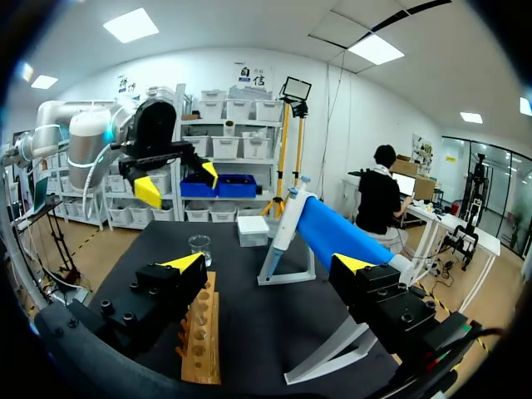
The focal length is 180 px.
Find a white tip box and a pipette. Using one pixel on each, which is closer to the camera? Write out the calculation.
White tip box: at (251, 230), depth ≈ 60.3 cm
Pipette: at (288, 220), depth ≈ 31.6 cm
Comparison: 31.6 < 60.3
Answer: pipette
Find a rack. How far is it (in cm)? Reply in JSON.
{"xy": [201, 337], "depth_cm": 18.7}
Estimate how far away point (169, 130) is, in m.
0.24
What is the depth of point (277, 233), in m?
0.33
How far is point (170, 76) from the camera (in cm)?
179.2
